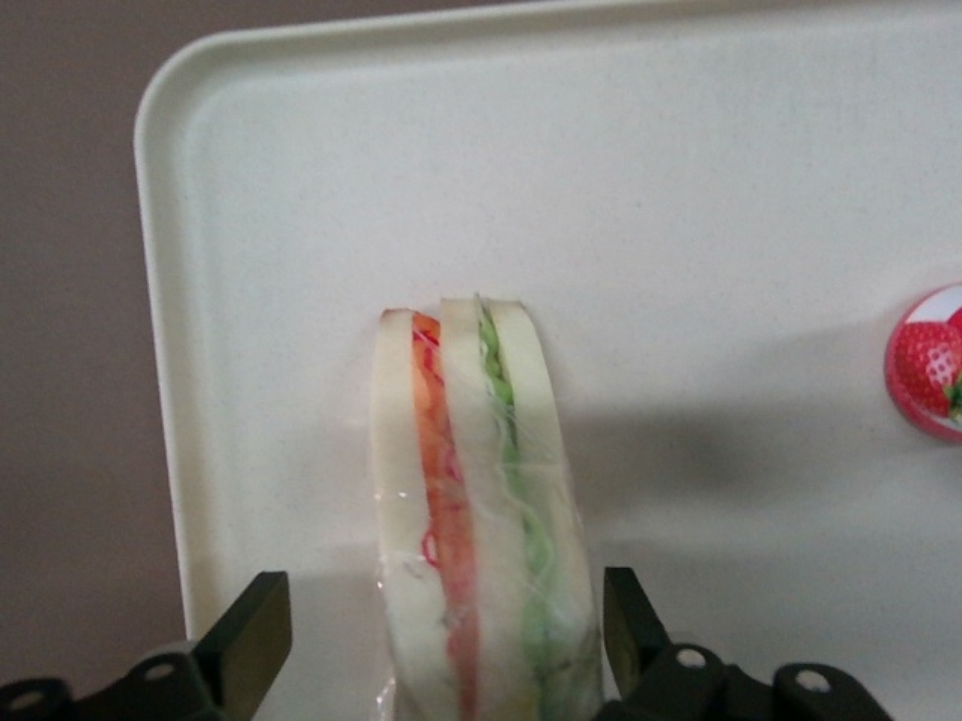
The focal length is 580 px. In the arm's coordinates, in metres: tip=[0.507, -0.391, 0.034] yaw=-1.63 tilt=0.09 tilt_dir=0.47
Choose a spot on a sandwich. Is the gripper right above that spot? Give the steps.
Sandwich: at (477, 512)
Going straight down, the gripper lands at: (442, 555)
Gap right in the image ≈ 0.011 m
Gap up in the image ≈ 0.022 m
Image right, in the arm's axes = (cos(yaw), sin(yaw)) = (cos(-1.63), sin(-1.63)) = (-0.059, -0.998)
Image up, in the arm's axes = (-sin(yaw), cos(yaw)) = (0.998, -0.059)
Move = gap right * image right + gap up * image up = 0.011 * (-0.059, -0.998) + 0.022 * (0.998, -0.059) = (0.021, -0.012) m
Goal = tip + move = (0.507, -0.391) + (0.021, -0.012) = (0.528, -0.403) m
Distance to move = sqrt(0.021^2 + (-0.012)^2) = 0.024 m
Lined up (within 0.02 m)? 0.024 >= 0.02, so no
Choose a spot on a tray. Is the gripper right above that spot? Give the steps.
Tray: at (722, 179)
Going straight down, the gripper lands at: (442, 555)
Gap right in the image ≈ 0.086 m
Gap up in the image ≈ 0.109 m
Image right, in the arm's axes = (cos(yaw), sin(yaw)) = (cos(-1.63), sin(-1.63)) = (-0.059, -0.998)
Image up, in the arm's axes = (-sin(yaw), cos(yaw)) = (0.998, -0.059)
Move = gap right * image right + gap up * image up = 0.086 * (-0.059, -0.998) + 0.109 * (0.998, -0.059) = (0.104, -0.092) m
Goal = tip + move = (0.507, -0.391) + (0.104, -0.092) = (0.611, -0.483) m
Distance to move = sqrt(0.104^2 + (-0.092)^2) = 0.139 m
Lined up (within 0.02 m)? 0.139 >= 0.02, so no
